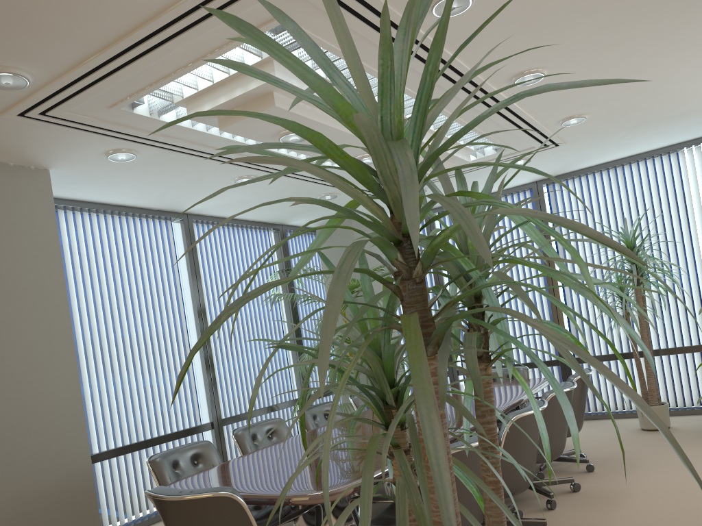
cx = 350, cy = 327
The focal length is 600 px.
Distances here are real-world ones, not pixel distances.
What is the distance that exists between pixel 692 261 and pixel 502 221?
2.28m

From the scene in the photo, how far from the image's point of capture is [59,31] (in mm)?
2770

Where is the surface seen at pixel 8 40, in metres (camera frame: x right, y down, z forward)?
(-1.57, -1.32, 2.77)

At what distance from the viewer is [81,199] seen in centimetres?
543

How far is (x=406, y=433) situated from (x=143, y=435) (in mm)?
5263

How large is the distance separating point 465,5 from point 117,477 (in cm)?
475

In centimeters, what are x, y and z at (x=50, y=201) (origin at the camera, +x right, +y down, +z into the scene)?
(-224, -94, 451)

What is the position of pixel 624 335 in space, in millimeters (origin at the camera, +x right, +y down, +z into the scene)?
(3278, 96, 7254)

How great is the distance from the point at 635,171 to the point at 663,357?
7.23 feet

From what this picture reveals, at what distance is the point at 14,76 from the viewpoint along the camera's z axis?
3058mm

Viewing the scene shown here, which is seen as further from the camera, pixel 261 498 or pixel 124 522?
pixel 124 522

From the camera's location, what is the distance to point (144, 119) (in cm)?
387

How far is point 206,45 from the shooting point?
10.1 feet

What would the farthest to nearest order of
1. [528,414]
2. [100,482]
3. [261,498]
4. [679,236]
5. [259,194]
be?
[679,236]
[259,194]
[100,482]
[528,414]
[261,498]

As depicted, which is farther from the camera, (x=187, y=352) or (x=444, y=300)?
(x=187, y=352)

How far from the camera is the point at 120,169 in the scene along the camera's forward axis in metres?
4.78

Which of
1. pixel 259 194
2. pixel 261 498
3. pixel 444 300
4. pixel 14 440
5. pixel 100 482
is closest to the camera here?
pixel 444 300

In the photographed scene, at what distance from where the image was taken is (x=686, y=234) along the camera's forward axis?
6.84 m

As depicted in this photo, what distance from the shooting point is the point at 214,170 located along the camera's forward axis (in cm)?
518

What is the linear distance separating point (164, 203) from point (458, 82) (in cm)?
563

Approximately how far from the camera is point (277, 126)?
12.6 feet

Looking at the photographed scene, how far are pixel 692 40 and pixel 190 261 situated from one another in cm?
483

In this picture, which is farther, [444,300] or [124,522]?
[124,522]
